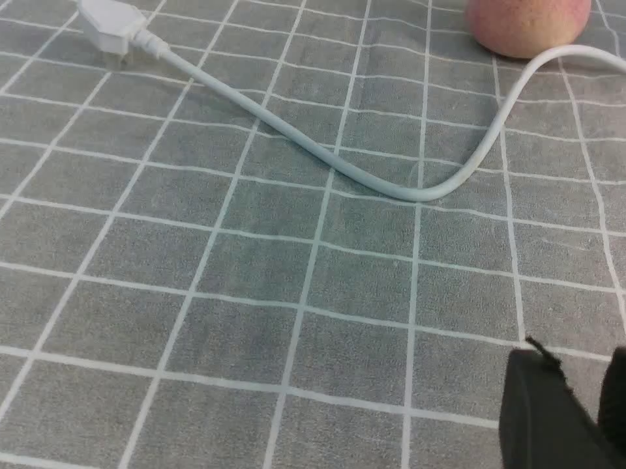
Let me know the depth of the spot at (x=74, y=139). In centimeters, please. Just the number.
29.0
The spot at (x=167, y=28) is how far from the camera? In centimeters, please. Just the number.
37.7
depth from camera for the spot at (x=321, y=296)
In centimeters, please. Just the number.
24.0
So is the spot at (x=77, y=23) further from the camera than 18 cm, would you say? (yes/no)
yes
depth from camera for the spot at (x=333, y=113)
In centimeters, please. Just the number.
33.5
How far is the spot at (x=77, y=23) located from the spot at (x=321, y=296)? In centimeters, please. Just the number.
24.3
